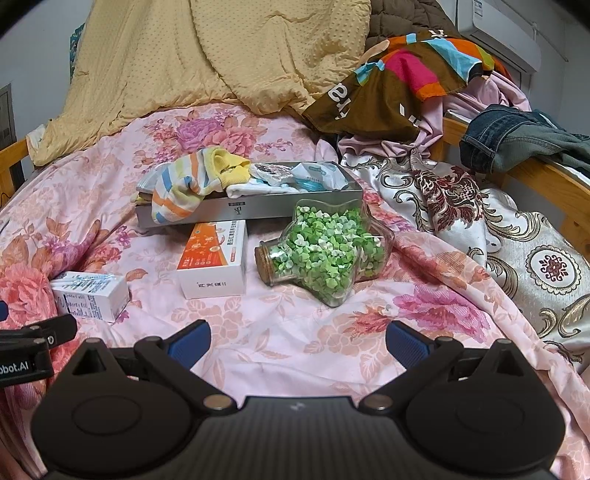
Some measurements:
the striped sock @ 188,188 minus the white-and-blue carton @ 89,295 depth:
9.3 cm
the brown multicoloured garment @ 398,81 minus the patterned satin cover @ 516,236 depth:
22.8 cm
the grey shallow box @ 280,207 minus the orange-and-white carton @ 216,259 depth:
7.6 cm
